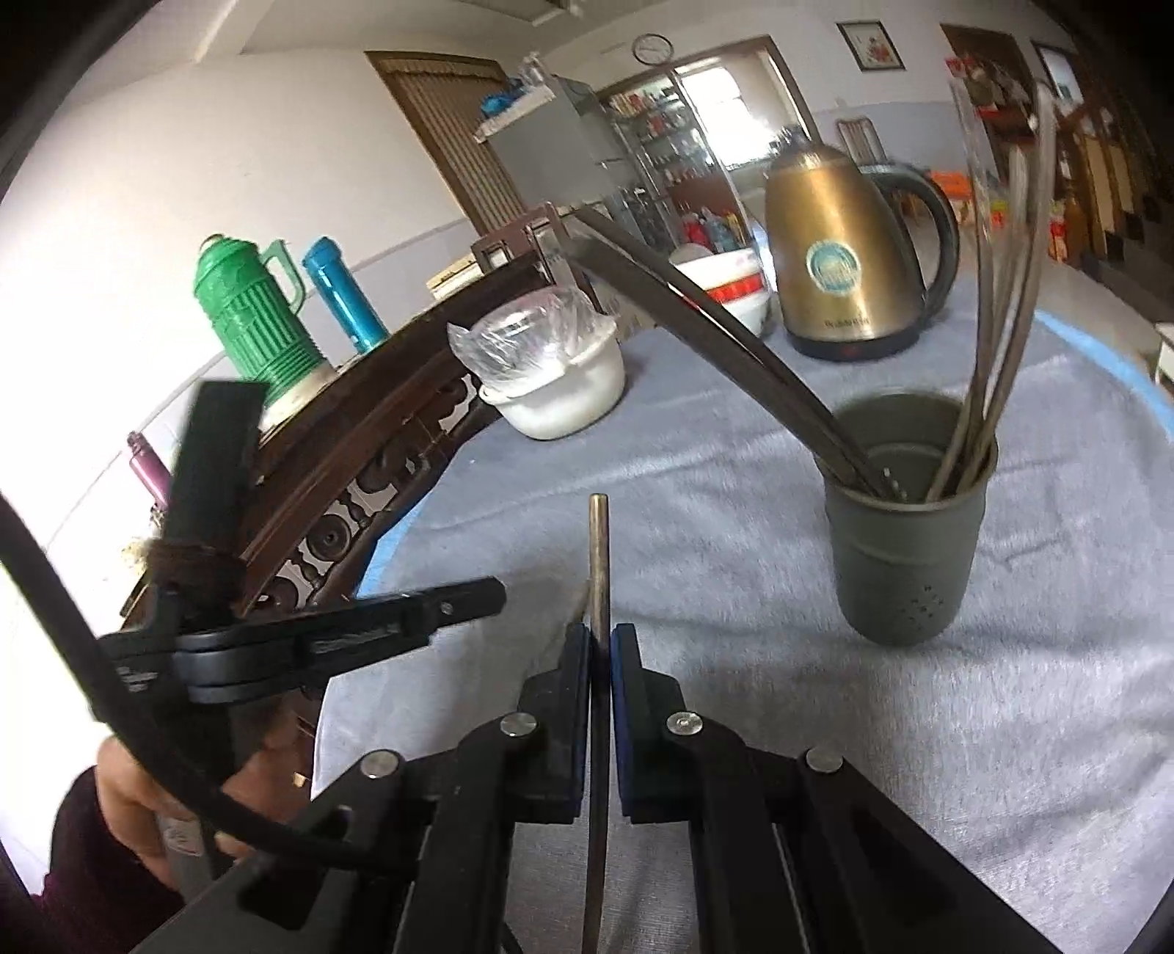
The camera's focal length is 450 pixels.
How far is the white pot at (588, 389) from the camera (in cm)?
52.3
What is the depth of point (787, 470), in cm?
31.5
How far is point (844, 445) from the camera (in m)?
0.167
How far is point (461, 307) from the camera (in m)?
0.689
